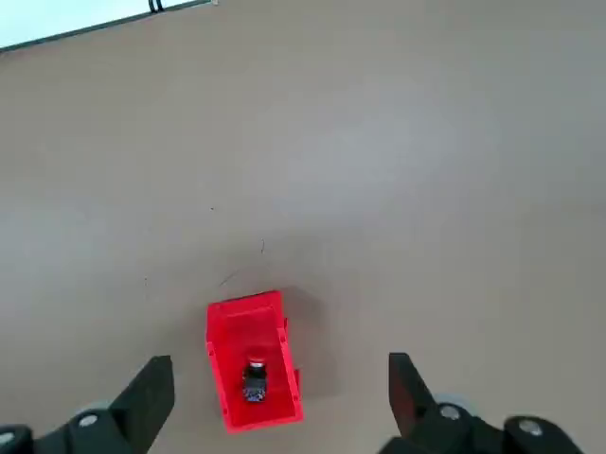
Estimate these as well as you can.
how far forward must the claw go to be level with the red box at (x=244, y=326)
0.406m
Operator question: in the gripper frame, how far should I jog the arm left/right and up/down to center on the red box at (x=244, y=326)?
left: 0.086m, then down: 0.148m
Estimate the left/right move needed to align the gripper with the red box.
left: 0.086m
